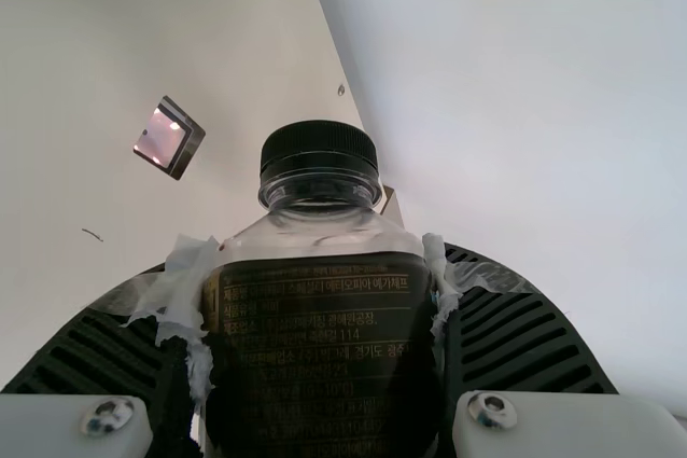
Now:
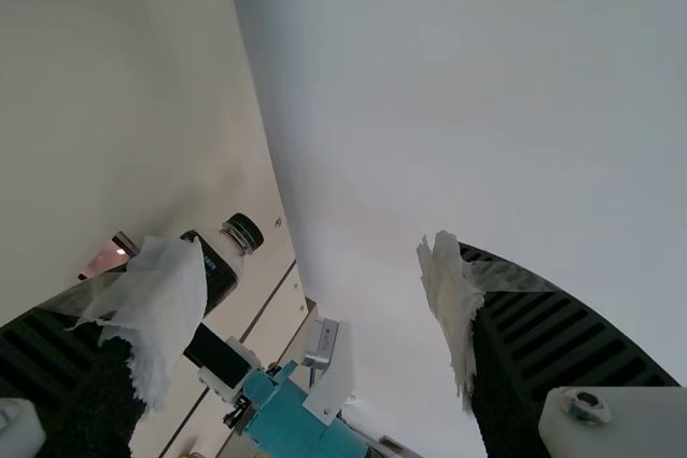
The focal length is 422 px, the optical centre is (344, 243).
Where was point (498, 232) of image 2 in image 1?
[629, 29]
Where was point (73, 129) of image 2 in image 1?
out of view
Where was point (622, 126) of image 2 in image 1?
out of view
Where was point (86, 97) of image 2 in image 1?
out of view
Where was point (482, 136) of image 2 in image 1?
out of view
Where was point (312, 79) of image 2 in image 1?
out of view
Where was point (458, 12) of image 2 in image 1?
out of view
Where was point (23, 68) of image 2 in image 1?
out of view
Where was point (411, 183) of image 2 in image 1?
out of view
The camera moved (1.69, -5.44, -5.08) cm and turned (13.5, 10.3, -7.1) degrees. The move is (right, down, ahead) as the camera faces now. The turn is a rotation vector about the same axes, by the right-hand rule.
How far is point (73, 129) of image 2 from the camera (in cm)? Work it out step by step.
Same point in image 1: out of view, so can't triangulate
Estimated depth ≈ 28.8 cm
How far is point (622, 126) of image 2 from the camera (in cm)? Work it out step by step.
Same point in image 1: out of view, so can't triangulate
Estimated depth ≈ 33.3 cm
